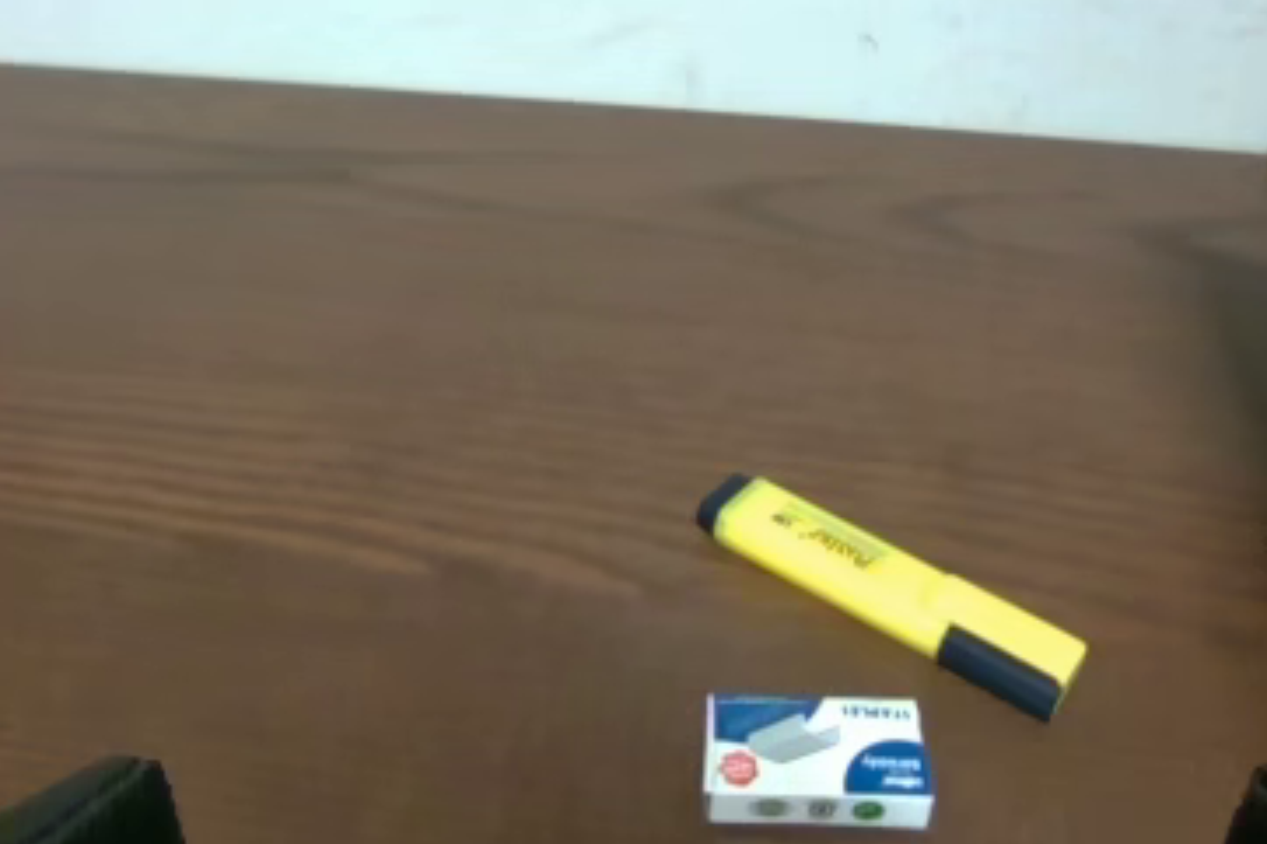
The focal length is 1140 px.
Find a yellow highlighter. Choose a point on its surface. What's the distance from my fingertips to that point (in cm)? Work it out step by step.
Where the fingertips would meet: pixel (684, 825), depth ~ 9.5 cm
Yellow highlighter: pixel (953, 625), depth ~ 30.6 cm
Ahead = object depth - fingertip depth = 30.6 - 9.5 = 21.1 cm
Right of the fingertips ~ 7.0 cm
Down from the fingertips ~ 2.1 cm
Total distance = sqrt(ahead**2 + right**2 + down**2) = sqrt(21.1**2 + 7.0**2 + 2.1**2) = 22.3 cm
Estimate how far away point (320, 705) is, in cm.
29.6
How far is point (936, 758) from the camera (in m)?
0.289
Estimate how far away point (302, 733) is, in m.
0.288
